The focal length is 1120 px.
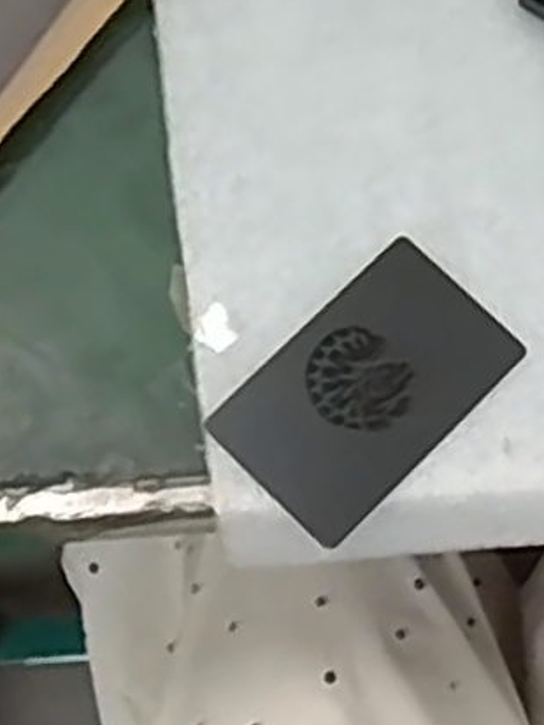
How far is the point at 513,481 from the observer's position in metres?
0.323

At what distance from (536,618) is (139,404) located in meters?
0.297

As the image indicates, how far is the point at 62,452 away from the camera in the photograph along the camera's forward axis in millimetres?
337

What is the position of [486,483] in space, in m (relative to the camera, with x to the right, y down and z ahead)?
(0.063, 0.035, 0.324)

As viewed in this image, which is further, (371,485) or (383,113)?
(383,113)

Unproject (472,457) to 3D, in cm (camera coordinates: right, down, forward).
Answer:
(5.9, 2.8, 32.5)

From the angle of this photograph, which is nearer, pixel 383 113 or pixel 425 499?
pixel 425 499

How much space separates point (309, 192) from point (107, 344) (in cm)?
7.9

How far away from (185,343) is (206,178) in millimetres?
54

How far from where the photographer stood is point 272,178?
0.356 metres

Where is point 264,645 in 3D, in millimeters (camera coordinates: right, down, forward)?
(-3, 116, 457)

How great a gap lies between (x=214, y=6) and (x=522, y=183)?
0.383 ft

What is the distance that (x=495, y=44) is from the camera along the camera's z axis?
0.363m

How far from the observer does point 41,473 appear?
336mm

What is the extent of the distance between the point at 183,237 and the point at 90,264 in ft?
0.099

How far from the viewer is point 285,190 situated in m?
0.355

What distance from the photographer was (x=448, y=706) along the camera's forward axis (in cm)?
45.7

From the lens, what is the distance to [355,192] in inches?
13.90

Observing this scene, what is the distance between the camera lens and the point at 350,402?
0.331 meters
